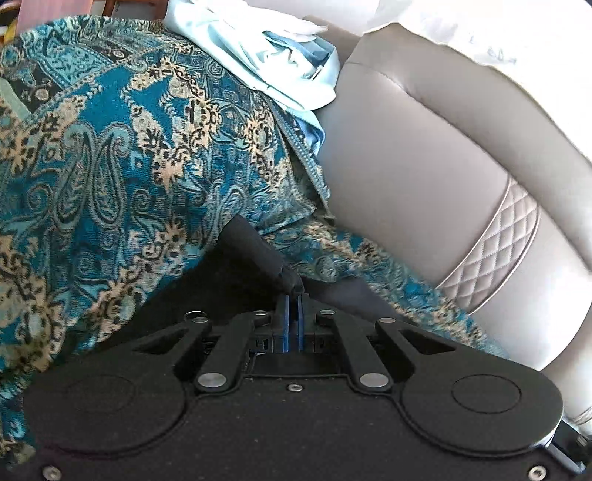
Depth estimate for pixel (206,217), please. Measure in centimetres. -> around 23.7 centimetres
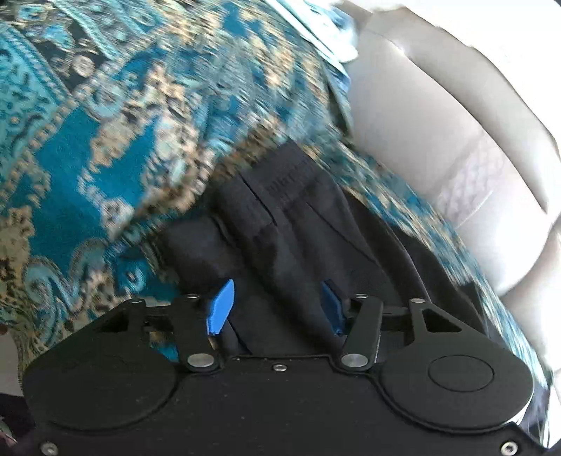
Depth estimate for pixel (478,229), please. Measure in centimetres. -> around 43.6 centimetres
